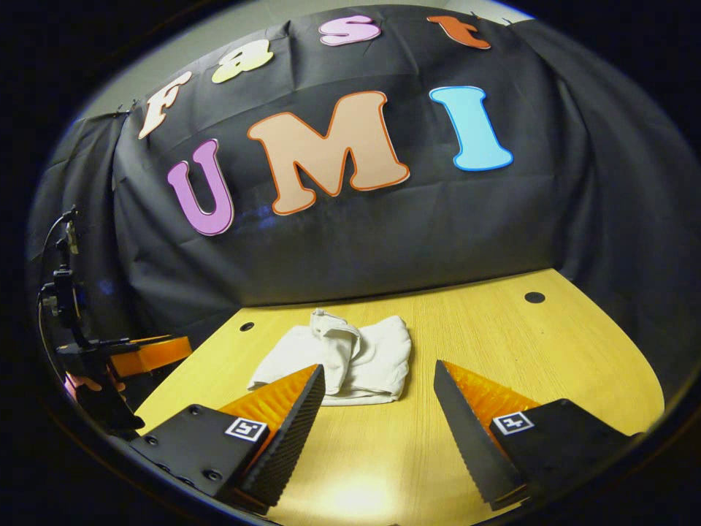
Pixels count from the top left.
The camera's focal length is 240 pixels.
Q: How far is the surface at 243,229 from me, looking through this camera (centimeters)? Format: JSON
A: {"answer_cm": 63.5}
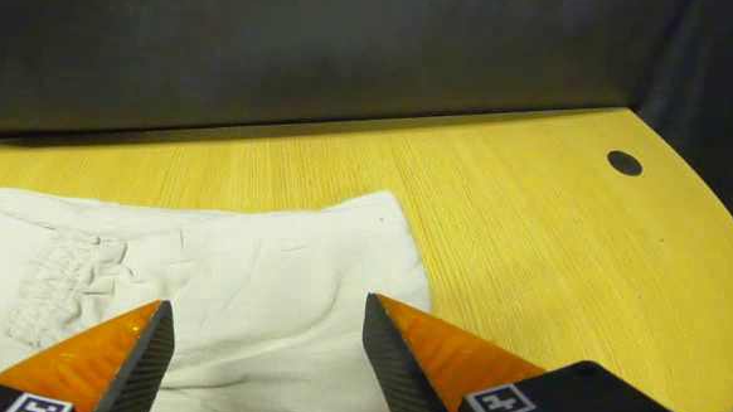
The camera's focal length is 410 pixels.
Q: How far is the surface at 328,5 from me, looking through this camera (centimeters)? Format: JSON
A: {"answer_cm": 36.0}
